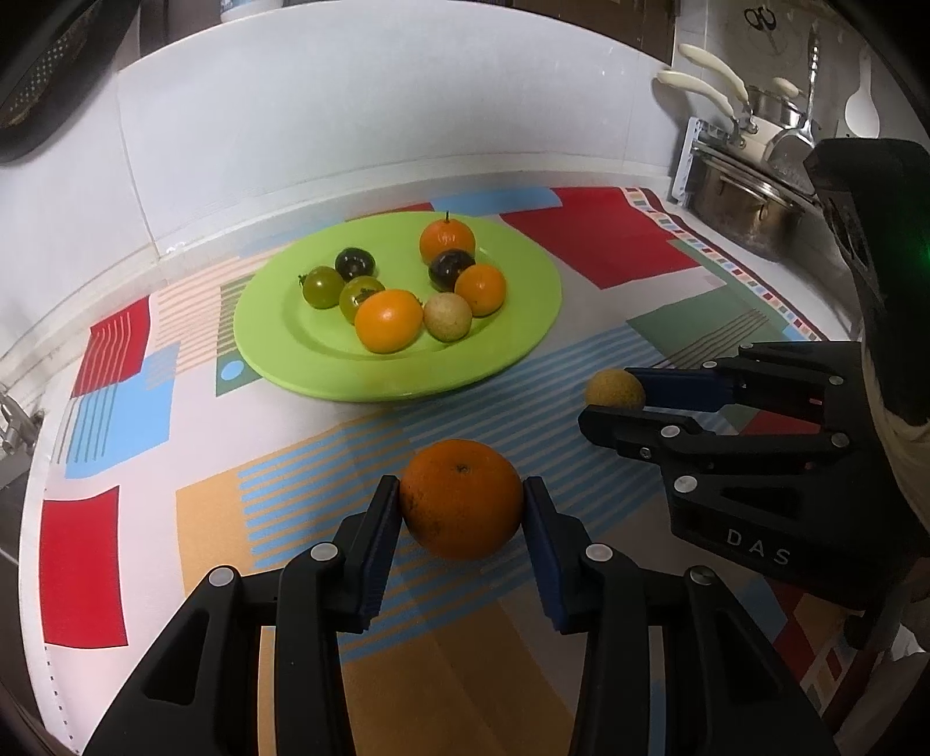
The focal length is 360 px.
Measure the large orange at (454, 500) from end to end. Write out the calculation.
True span ≈ 3.8 cm
Endpoints: (400, 500), (523, 500)
Span in the image = 523 - 400 = 123 px
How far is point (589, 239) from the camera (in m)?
0.31
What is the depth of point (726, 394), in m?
0.12
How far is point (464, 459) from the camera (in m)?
0.11
